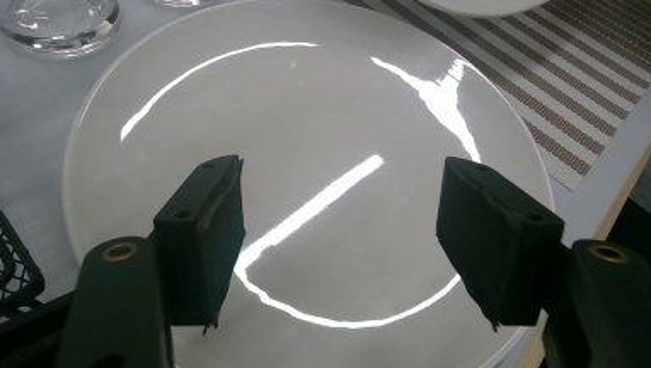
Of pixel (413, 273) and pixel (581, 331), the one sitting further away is pixel (413, 273).
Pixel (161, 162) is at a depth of 15.9 cm.
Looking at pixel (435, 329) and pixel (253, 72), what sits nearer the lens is pixel (435, 329).
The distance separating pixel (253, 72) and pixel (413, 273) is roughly 12.9 cm.
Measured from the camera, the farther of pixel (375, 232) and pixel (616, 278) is pixel (375, 232).
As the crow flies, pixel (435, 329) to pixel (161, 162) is 13.1 cm.
